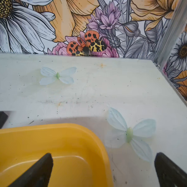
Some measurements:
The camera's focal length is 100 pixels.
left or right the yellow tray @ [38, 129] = Left
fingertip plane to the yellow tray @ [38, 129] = 3.4cm
